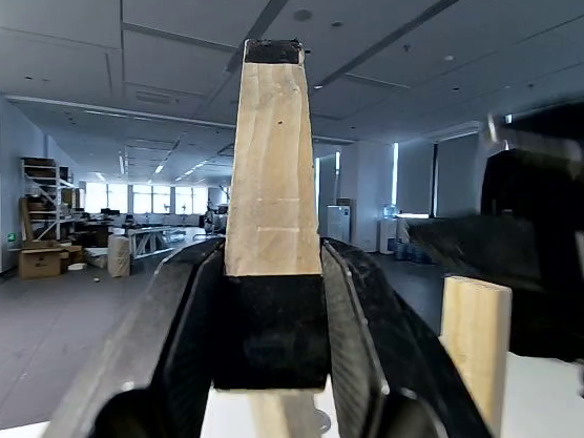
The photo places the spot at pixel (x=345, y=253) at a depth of 8 cm.
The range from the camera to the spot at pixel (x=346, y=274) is 7 cm.
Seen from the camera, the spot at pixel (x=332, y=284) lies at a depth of 8 cm.
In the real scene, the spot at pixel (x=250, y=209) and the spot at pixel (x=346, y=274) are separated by 4 cm, point to point.
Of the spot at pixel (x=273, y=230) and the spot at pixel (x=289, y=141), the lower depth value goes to the spot at pixel (x=273, y=230).
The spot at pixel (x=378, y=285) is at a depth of 7 cm.
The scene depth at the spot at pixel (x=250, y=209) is 10 cm.
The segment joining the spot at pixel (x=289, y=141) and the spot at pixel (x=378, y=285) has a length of 7 cm.
